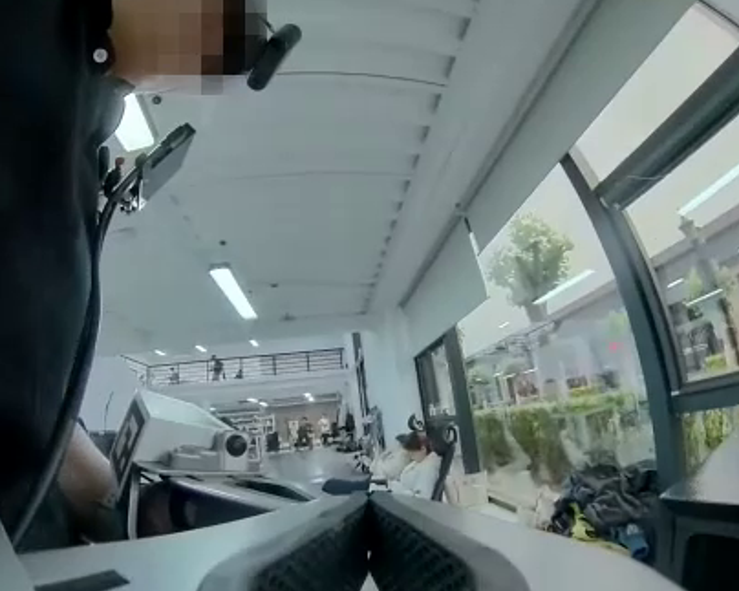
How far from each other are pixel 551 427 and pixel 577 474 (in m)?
0.321

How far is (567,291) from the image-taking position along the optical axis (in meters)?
1.225

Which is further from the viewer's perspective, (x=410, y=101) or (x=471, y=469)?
(x=471, y=469)

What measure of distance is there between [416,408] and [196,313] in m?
3.226

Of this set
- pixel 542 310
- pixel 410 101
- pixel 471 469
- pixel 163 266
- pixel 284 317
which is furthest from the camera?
pixel 284 317

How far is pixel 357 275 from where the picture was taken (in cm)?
346.7

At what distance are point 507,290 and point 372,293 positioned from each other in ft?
7.748

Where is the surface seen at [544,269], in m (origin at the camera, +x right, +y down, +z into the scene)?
(0.939, -0.170, 1.383)

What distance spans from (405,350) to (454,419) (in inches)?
49.04

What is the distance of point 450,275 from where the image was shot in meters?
2.289

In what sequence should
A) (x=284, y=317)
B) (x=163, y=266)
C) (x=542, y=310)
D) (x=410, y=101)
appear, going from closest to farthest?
(x=542, y=310)
(x=410, y=101)
(x=163, y=266)
(x=284, y=317)

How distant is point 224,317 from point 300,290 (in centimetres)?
128.5

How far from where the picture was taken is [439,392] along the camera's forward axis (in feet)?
9.062

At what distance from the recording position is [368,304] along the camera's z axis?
4211mm

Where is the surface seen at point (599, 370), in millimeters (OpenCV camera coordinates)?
(1056, 292, 1023)

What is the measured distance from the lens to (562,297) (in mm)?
1264

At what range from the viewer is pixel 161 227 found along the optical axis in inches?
83.30

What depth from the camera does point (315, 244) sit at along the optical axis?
280.5 centimetres

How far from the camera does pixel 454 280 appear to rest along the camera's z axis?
223.0 centimetres

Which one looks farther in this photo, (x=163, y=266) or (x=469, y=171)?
(x=163, y=266)

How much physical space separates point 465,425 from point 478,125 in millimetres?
2173

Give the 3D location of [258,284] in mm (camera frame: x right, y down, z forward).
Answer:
(-1320, -161, 3230)
